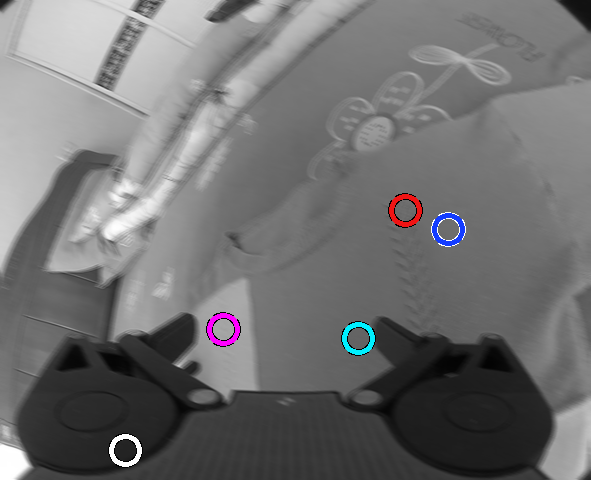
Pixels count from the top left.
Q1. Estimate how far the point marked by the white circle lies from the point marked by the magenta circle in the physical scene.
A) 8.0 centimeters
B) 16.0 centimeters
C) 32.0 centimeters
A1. C) 32.0 centimeters

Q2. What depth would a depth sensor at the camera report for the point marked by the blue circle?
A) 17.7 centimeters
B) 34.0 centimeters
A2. A) 17.7 centimeters

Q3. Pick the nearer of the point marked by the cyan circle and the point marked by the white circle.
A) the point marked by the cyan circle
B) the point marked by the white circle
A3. B) the point marked by the white circle

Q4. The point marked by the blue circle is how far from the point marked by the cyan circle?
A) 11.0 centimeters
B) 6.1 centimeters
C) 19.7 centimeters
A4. A) 11.0 centimeters

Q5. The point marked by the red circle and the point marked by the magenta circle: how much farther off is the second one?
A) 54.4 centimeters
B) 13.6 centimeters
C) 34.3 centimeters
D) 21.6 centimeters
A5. B) 13.6 centimeters

